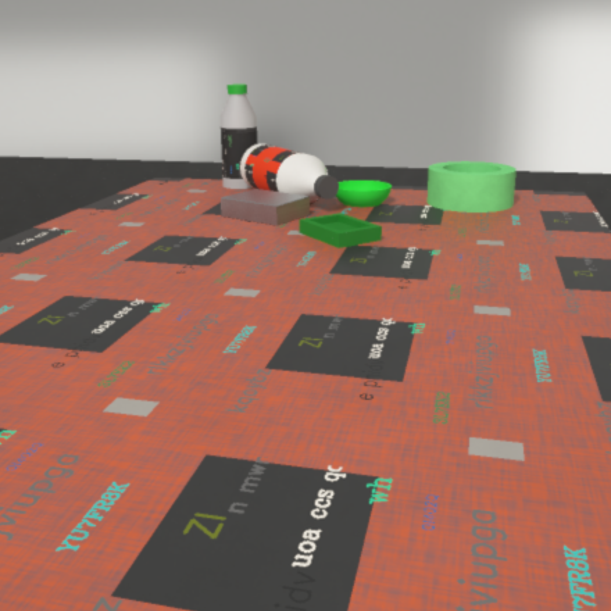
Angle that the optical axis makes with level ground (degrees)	20 deg
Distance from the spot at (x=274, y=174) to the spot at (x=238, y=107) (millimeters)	158mm
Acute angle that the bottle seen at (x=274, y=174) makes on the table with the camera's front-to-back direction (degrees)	29 deg
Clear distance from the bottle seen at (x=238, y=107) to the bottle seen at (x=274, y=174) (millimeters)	17mm
